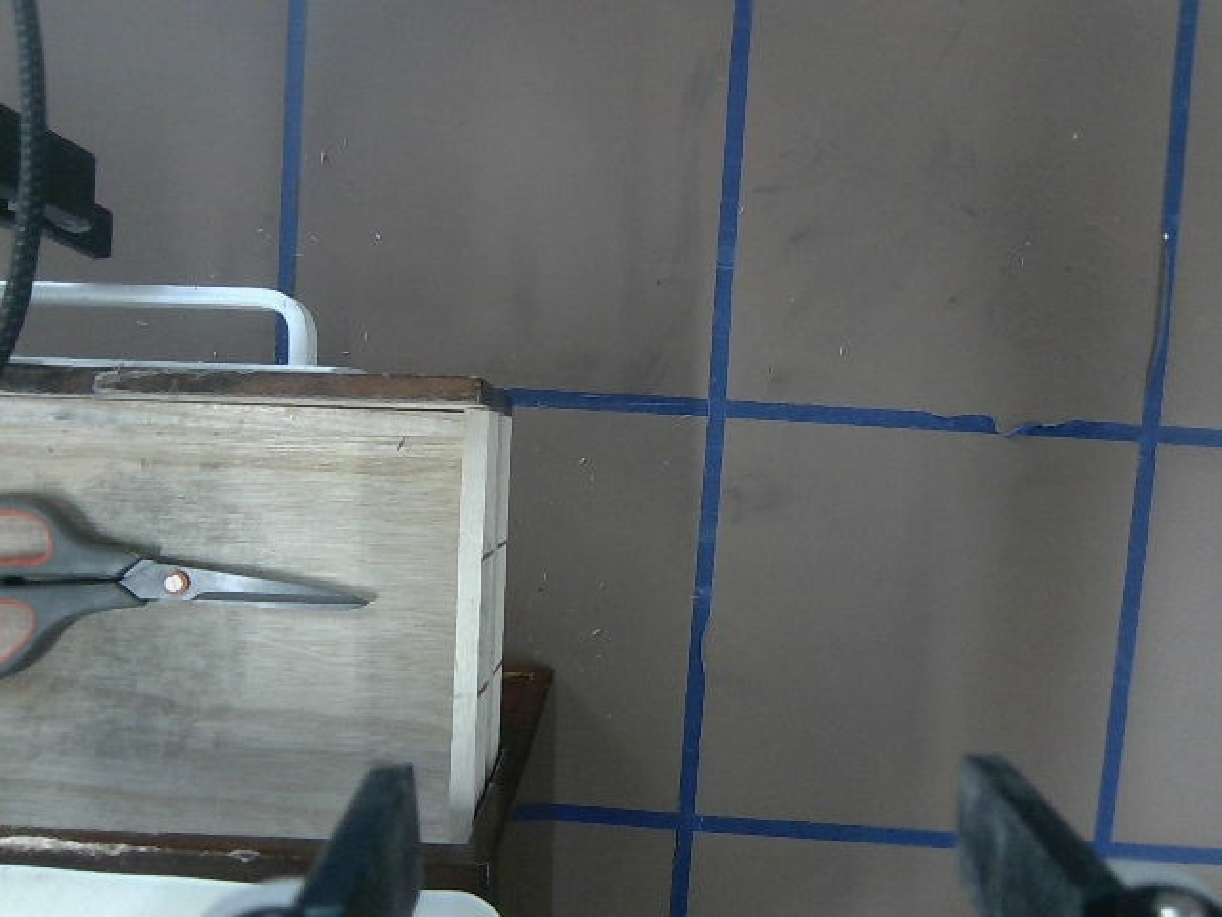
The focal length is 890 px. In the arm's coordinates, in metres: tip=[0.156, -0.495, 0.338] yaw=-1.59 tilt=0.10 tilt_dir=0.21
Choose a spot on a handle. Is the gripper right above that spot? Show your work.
Handle: at (41, 610)
Spot straight below the gripper: (656, 558)
Offset right in the image ≈ -0.263 m
Offset up in the image ≈ -0.001 m
Image right, in the arm's axes = (cos(yaw), sin(yaw)) = (cos(-1.59), sin(-1.59)) = (-0.019, -1.000)
Image up, in the arm's axes = (-sin(yaw), cos(yaw)) = (1.000, -0.019)
Move = offset right · image right + offset up · image up = -0.263 · (-0.019, -1.000) + (-0.001) · (1.000, -0.019) = (0.004, 0.263) m
Target = tip + move = (0.156, -0.495) + (0.004, 0.263) = (0.160, -0.232) m
Length of the move = √(0.004² + 0.263²) = 0.263 m
Lined up (within 0.02 m)? 0.263 ≥ 0.02, so no
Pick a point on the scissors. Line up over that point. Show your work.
Scissors: at (69, 577)
Spot straight below the gripper: (656, 558)
Offset right in the image ≈ -0.251 m
Offset up in the image ≈ 0.012 m (measured in the arm's xy plane; from this camera angle, the point appears below the landing spot)
Image right, in the arm's axes = (cos(yaw), sin(yaw)) = (cos(-1.59), sin(-1.59)) = (-0.019, -1.000)
Image up, in the arm's axes = (-sin(yaw), cos(yaw)) = (1.000, -0.019)
Move = offset right · image right + offset up · image up = -0.251 · (-0.019, -1.000) + 0.012 · (1.000, -0.019) = (0.017, 0.251) m
Target = tip + move = (0.156, -0.495) + (0.017, 0.251) = (0.173, -0.244) m
Length of the move = √(0.017² + 0.251²) = 0.252 m
Lined up to begin with (within 0.02 m)? 0.252 ≥ 0.02, so no
